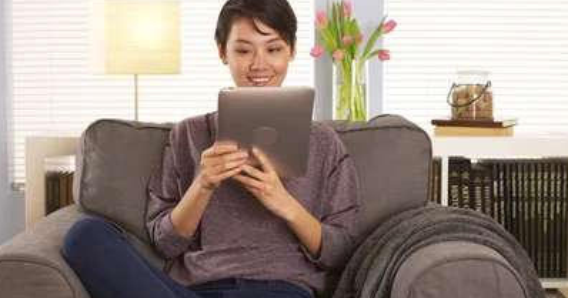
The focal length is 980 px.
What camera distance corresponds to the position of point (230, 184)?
2225 millimetres

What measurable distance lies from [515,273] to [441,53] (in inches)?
69.4

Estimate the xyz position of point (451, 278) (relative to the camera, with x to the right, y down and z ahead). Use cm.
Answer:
(32, 25, 185)

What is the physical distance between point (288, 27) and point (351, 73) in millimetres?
1000

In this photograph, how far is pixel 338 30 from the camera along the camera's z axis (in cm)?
328

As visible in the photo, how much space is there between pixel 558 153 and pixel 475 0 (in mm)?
818

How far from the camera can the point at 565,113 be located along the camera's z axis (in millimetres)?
3539

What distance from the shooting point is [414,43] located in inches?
138

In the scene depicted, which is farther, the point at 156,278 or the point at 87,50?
the point at 87,50

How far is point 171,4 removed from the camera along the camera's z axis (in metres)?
2.94

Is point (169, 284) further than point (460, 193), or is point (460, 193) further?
point (460, 193)

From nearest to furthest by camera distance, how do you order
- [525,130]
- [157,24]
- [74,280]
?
[74,280]
[157,24]
[525,130]

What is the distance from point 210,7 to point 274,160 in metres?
1.57

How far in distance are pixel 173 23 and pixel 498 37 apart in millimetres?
1238

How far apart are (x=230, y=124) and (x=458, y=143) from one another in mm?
1141

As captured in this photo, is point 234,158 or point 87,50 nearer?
point 234,158

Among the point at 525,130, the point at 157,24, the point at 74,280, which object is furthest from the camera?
the point at 525,130

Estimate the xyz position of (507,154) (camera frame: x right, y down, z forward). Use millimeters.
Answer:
(661, 17, 2909)

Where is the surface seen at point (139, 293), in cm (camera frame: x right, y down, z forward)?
(-28, 28, 191)

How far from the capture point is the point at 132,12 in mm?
2889

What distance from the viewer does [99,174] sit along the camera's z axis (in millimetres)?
2381

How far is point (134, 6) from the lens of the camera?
2.89 metres

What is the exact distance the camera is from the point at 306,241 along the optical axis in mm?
2146
